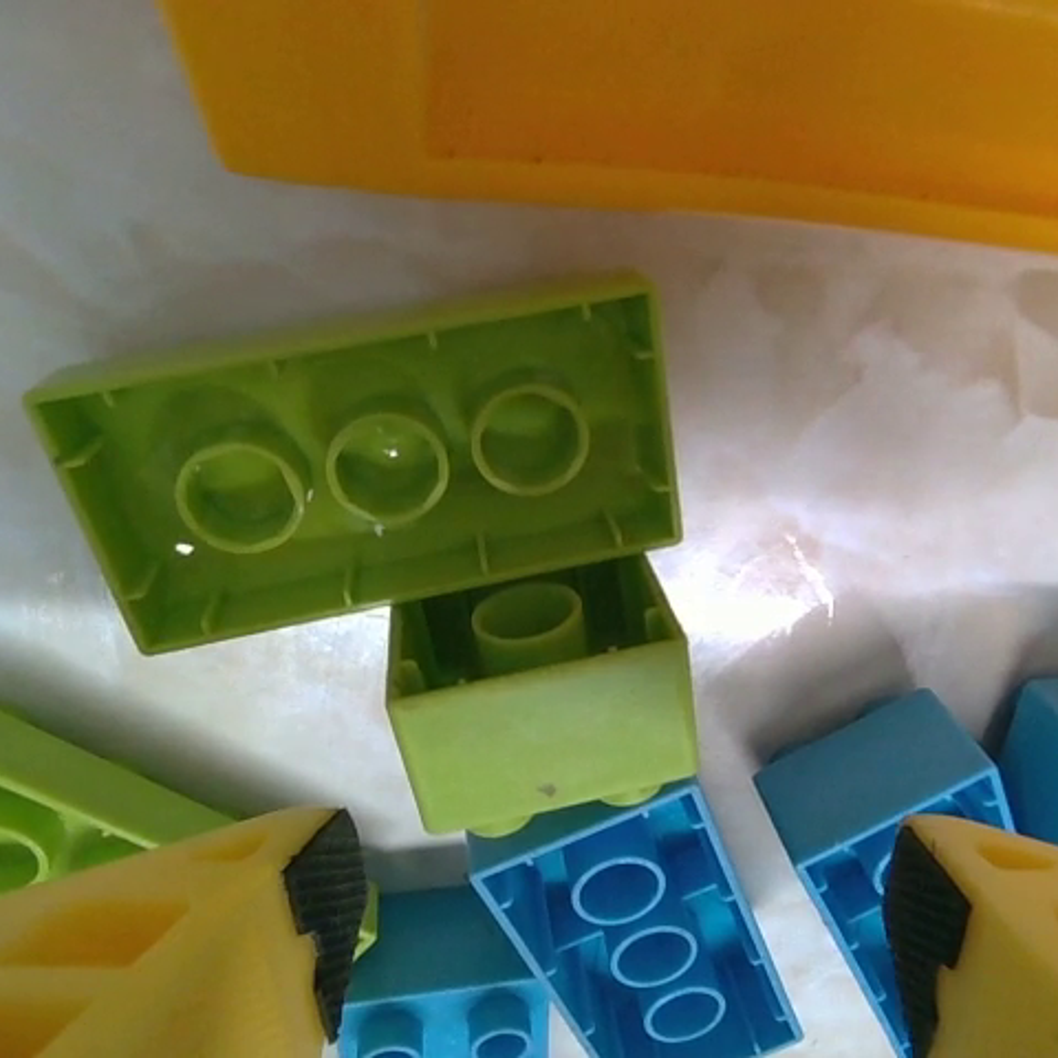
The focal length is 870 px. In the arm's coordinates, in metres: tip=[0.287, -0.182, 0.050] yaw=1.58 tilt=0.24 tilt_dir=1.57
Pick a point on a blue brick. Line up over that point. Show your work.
Blue brick: pixel (618, 902)
Going straight down, the gripper lands at: (605, 796)
Error right in the image ≈ 0.004 m
Error up in the image ≈ -0.027 m
Image right, in the arm's axes = (cos(yaw), sin(yaw)) = (cos(1.58), sin(1.58)) = (-0.009, 1.000)
Image up, in the arm's axes = (-sin(yaw), cos(yaw)) = (-1.000, -0.009)
Move = error right × image right + error up × image up = 0.004 × (-0.009, 1.000) + (-0.027) × (-1.000, -0.009) = (0.027, 0.004) m
New position = tip + move = (0.287, -0.182) + (0.027, 0.004) = (0.314, -0.178) m
Distance to move = √(0.027² + 0.004²) = 0.027 m
Lined up already (within 0.02 m)? 0.027 ≥ 0.02, so no
